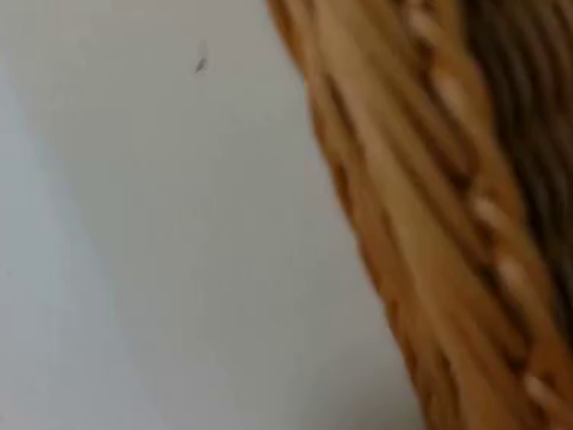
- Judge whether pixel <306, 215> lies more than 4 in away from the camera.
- Yes
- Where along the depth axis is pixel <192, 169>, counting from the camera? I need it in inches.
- Measured from the camera, pixel <192, 169> is 7.0 in away.
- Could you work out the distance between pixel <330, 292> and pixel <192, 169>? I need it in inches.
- The actual distance between pixel <330, 292> and pixel <192, 169> is close to 1.5 in.
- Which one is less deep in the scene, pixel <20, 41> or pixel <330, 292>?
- Of pixel <20, 41> and pixel <330, 292>, the camera is closer to pixel <20, 41>.
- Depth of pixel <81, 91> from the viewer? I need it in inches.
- The depth at pixel <81, 91> is 6.6 in.
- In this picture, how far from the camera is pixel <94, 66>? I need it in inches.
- Measured from the camera, pixel <94, 66> is 6.6 in away.
